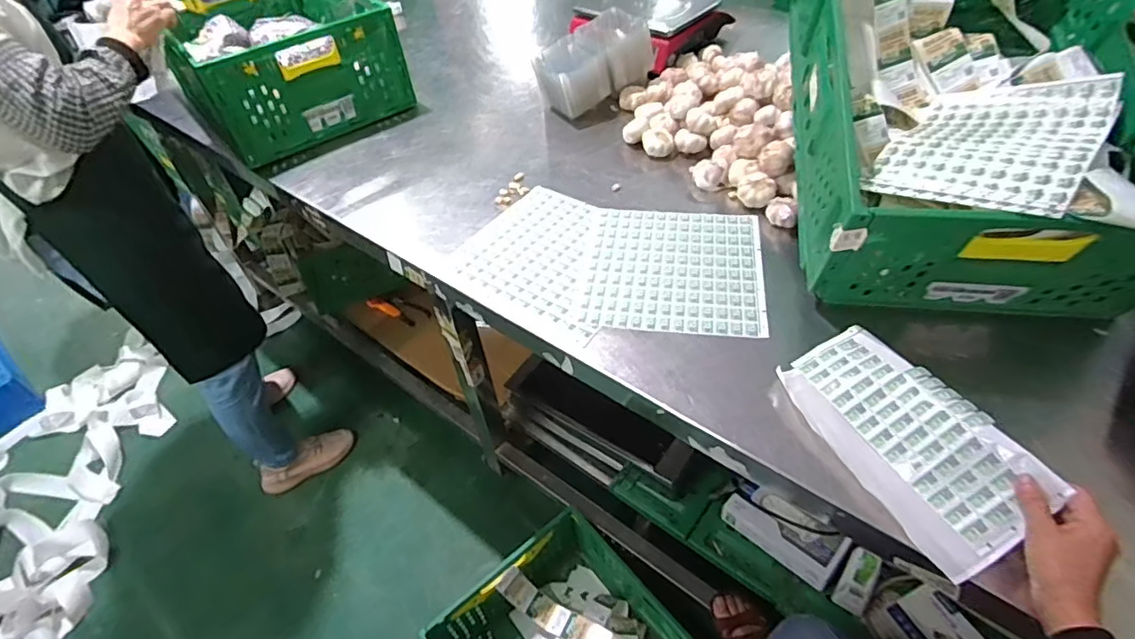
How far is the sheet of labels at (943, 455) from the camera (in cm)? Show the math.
Edge pixels: (820, 344), (1019, 542)
Actual size: about 31.3 cm
Apparent size = sqrt((1019 - 820)^2 + (542 - 344)^2) = 281 px
Focal length: about 570 px
Distance from the camera = focal length * actual size / apparent size = 570 * 31.3 / 281 = 63.5 cm
